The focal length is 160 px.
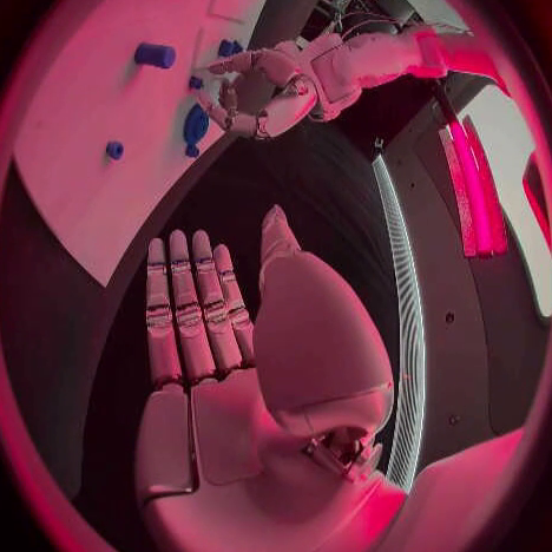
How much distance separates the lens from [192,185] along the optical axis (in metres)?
0.351

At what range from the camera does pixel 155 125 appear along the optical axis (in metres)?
0.125

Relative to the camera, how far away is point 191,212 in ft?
1.111

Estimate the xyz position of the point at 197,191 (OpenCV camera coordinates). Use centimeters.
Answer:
(-20.4, -17.6, 35.9)

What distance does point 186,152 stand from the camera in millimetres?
224

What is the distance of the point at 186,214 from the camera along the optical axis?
1.085 feet

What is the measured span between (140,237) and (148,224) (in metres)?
0.024

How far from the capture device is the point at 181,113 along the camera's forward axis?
0.515 feet

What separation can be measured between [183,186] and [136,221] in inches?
6.42

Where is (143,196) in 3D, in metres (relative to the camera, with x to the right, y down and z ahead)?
(-0.192, -0.092, 0.169)

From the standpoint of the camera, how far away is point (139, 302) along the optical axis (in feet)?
0.758

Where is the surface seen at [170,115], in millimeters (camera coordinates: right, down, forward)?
(-140, -172, 139)

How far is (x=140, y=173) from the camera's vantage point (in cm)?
14.4

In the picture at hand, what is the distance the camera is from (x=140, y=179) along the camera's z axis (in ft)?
0.488

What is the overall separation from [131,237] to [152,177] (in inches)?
3.14
